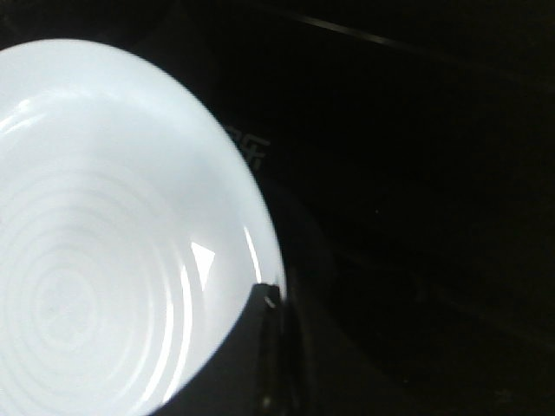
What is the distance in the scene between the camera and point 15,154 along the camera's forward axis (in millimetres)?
147

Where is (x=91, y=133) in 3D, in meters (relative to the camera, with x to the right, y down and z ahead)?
(-0.060, -0.021, 0.141)

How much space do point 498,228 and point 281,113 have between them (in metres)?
0.104

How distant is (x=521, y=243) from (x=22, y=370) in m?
0.186

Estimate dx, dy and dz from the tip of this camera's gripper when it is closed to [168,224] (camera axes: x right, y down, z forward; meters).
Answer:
(-0.037, -0.024, 0.020)

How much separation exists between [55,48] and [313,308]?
0.109 metres

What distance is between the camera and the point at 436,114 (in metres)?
0.184

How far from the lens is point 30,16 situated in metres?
0.252

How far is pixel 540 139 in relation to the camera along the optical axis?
0.568 ft

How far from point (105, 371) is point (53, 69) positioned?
0.097m

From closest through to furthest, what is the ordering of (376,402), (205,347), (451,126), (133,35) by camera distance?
(376,402)
(205,347)
(451,126)
(133,35)

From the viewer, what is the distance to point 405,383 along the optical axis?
0.167 m

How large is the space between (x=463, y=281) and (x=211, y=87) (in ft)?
0.475

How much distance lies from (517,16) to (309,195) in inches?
4.63

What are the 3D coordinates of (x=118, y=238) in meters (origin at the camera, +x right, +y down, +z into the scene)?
(-0.051, 0.013, 0.140)

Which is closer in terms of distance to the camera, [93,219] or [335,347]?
[335,347]

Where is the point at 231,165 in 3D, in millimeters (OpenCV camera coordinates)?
(-13, -10, 125)

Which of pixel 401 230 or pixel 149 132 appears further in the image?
pixel 401 230

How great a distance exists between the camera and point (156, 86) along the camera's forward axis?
12.9 centimetres

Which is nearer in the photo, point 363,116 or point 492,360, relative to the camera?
point 492,360

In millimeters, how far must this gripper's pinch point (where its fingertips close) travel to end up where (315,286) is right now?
68

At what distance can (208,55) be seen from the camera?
21.8 cm

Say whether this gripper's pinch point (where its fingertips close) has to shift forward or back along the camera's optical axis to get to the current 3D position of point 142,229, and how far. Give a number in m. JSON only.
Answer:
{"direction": "forward", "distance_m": 0.022}

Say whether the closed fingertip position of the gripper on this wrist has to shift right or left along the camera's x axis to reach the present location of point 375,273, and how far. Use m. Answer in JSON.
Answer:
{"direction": "right", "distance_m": 0.039}

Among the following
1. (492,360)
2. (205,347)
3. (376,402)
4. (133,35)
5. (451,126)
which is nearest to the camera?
(376,402)

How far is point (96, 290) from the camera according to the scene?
14.0cm

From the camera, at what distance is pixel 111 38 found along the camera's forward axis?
236 mm
